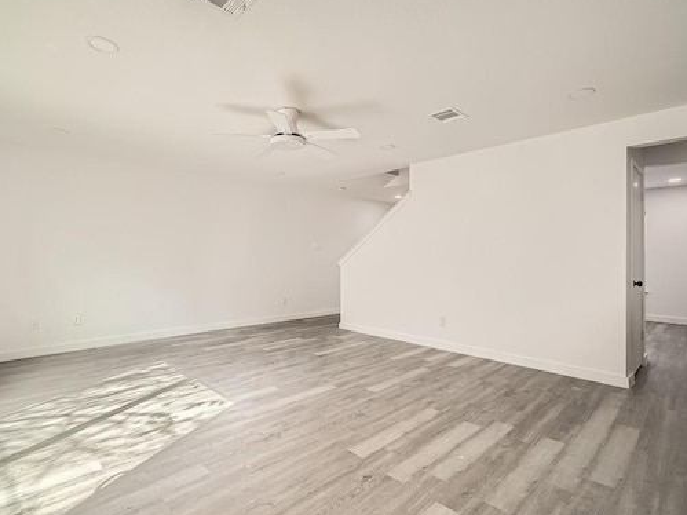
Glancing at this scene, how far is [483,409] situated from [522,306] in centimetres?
167

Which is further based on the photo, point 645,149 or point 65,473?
point 645,149

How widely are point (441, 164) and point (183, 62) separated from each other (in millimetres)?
3511

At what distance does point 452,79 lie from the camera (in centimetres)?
267

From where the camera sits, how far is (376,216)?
8.80 m

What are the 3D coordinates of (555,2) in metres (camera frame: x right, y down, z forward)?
(1.13, -1.37, 1.87)

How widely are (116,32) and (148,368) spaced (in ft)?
10.9

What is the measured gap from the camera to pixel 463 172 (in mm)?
4601

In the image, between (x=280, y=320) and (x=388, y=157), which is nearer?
(x=388, y=157)

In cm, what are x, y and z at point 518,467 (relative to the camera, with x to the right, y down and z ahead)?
(104, 125, 212)

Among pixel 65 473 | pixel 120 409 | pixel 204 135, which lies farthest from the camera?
pixel 204 135

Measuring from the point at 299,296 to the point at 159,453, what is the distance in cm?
496

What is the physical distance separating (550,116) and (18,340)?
6591 mm

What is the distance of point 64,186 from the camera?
449cm

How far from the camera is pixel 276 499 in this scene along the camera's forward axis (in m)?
1.80

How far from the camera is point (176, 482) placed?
1.91 metres

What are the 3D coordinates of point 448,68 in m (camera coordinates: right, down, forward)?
(0.76, -1.38, 2.51)

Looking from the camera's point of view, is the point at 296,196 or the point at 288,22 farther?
the point at 296,196

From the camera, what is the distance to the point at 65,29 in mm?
1979

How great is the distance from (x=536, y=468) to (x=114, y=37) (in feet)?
12.1

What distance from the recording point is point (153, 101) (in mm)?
2935

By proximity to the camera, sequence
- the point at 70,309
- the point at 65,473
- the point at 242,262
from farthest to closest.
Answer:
the point at 242,262
the point at 70,309
the point at 65,473

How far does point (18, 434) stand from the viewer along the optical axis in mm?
2398
